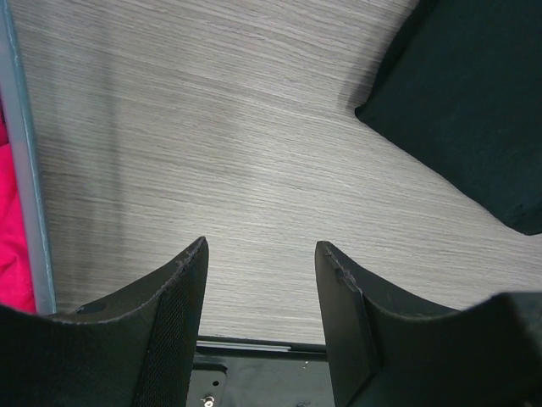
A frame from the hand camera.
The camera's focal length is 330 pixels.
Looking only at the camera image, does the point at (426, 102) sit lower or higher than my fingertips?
Higher.

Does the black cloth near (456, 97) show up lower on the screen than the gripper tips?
No.

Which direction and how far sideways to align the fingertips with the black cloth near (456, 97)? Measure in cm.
Right 17.1 cm.

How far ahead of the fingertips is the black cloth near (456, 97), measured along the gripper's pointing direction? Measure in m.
0.182 m.

